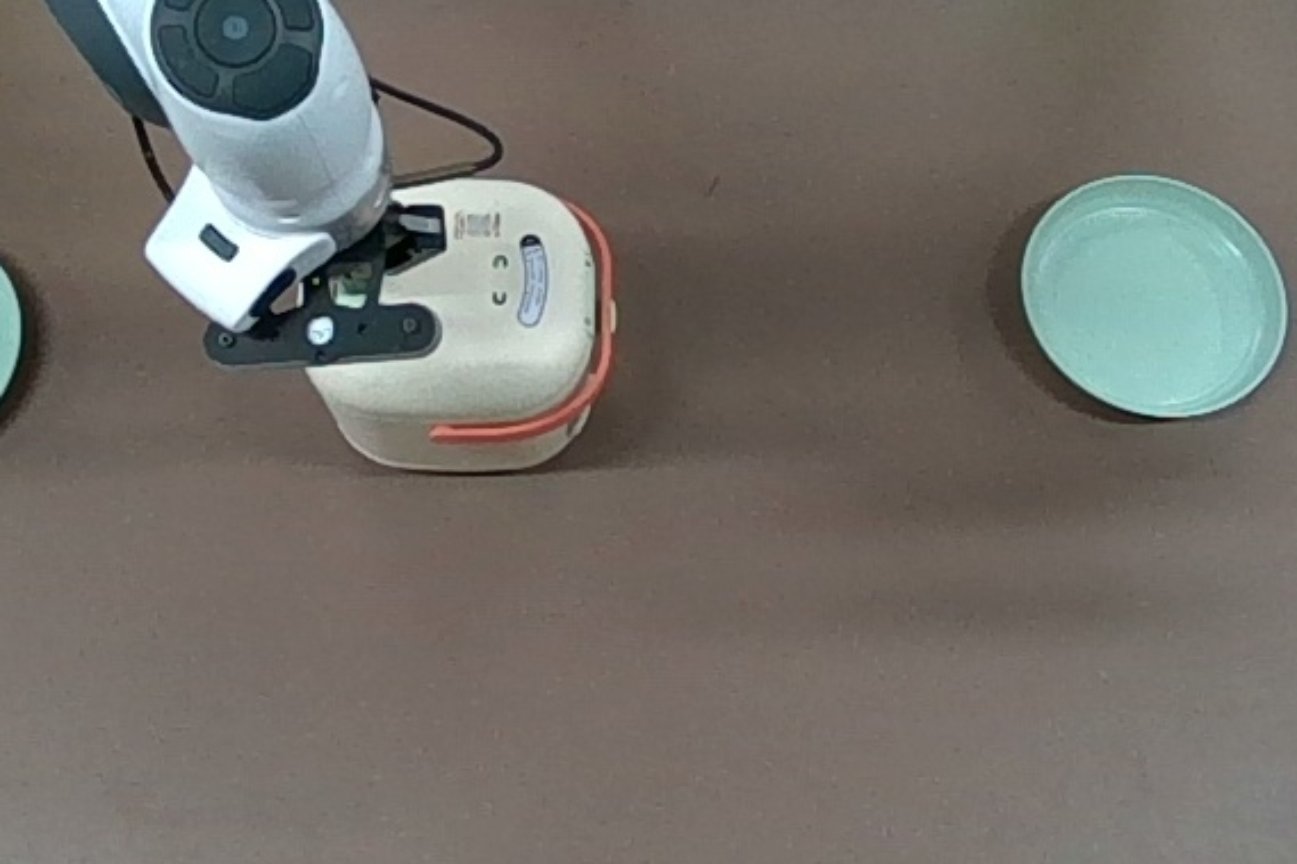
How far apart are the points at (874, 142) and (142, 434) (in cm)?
61.9
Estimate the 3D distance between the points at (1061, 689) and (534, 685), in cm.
36.8
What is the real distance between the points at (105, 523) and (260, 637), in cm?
14.8
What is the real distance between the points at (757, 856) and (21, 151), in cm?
79.0
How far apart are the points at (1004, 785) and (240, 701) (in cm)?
53.3
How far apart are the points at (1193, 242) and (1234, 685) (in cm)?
34.0
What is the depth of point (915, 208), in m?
1.188
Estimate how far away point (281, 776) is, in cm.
104.7
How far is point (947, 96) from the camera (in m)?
1.221
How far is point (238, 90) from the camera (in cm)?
58.9
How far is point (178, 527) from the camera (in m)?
1.110
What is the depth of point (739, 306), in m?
1.156
